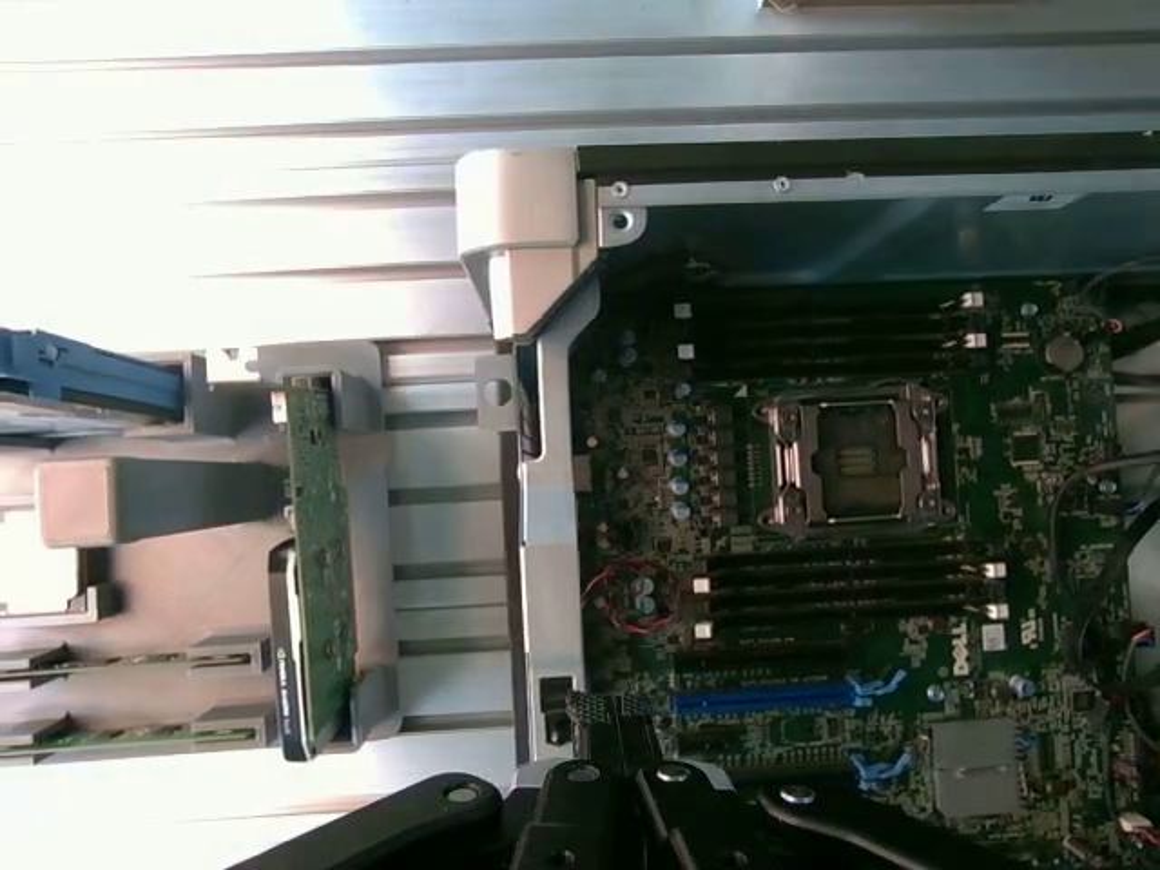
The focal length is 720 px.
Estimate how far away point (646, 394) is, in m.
0.364
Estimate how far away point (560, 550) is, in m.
0.211
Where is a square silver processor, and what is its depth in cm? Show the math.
Location: (856, 452)
Endpoints: (772, 465), (938, 451)
Apparent size = sqrt((938 - 772)**2 + (465 - 451)**2) = 167 px
Real size ~ 8.7 cm
Distance from the camera = focal length * real size / apparent size = 720 * 8.7 / 167 = 37.5 cm
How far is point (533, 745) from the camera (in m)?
0.211
